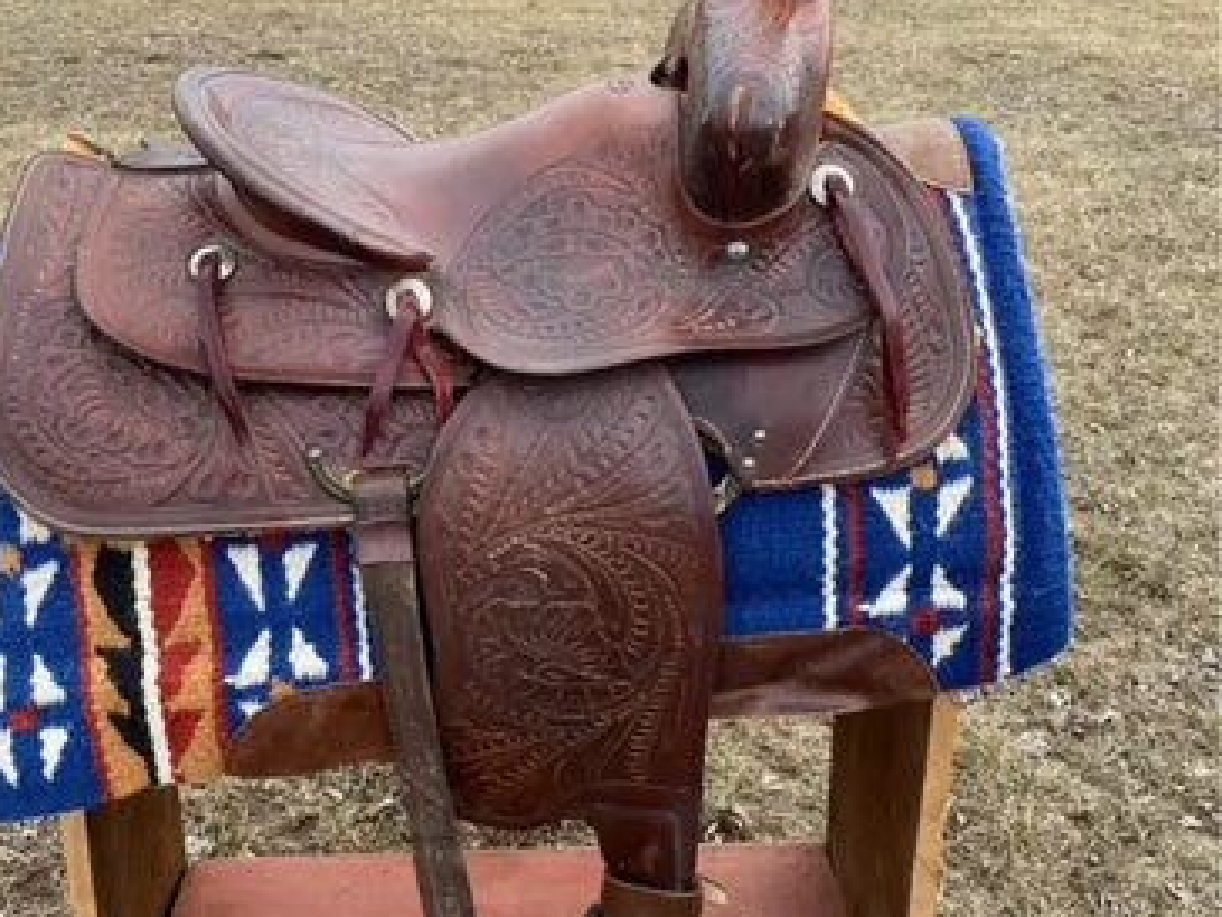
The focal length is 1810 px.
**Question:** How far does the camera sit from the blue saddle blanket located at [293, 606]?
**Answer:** 116.4 centimetres.

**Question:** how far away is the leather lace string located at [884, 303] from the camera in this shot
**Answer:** 114.4 centimetres.

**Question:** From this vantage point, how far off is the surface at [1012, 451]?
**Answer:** 120.0 centimetres.

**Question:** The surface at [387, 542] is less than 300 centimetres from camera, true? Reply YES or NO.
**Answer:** YES.

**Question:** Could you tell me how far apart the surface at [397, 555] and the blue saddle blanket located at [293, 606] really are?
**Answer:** 10.1 centimetres.

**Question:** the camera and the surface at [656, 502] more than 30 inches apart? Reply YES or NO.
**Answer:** YES.

